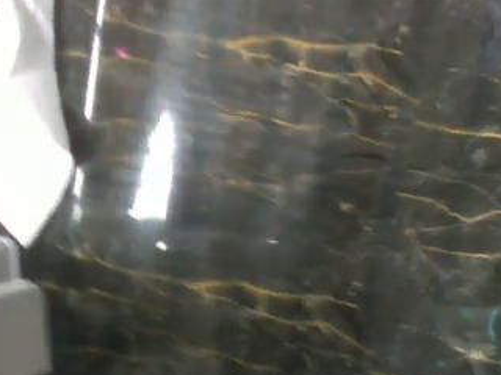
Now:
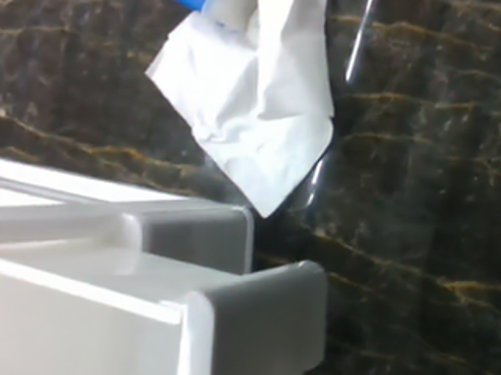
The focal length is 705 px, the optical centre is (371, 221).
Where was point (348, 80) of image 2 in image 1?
[86, 112]
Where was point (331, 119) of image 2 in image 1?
[69, 149]
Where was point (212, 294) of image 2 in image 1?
out of view
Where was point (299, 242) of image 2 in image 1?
[61, 264]
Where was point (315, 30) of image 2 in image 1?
[45, 68]
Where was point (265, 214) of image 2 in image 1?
[25, 242]
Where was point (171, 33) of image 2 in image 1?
out of view
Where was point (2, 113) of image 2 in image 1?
out of view
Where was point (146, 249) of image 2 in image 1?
out of view
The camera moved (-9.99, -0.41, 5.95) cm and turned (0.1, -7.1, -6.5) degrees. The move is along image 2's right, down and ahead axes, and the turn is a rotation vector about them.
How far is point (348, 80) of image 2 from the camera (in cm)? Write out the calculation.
In image 1: (86, 112)
Lens distortion: small
Without the rotation = (86, 112) rotated by (-0.1, 7.1, 6.5) degrees = (196, 92)
Shift in x = 196 - 348 = -152 px
Pixels from centre = 196 - 371 = -175 px
Depth = (focal length × move right - pixels from centre × move ahead) / shift = (705 × (-9.99) - (-175) × 5.95) / (-152) = (-7042.95 - (-1041.25)) / (-152) = -6001.7 / (-152) = 39.5 cm
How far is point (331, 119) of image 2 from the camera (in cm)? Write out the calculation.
In image 1: (69, 149)
Lens distortion: small
Without the rotation = (69, 149) rotated by (-0.1, 7.1, 6.5) degrees = (177, 126)
Shift in x = 177 - 331 = -154 px
Pixels from centre = 177 - 371 = -194 px
Depth = (focal length × move right - pixels from centre × move ahead) / shift = (705 × (-9.99) - (-194) × 5.95) / (-154) = (-7042.95 - (-1154.3)) / (-154) = -5888.65 / (-154) = 38.2 cm
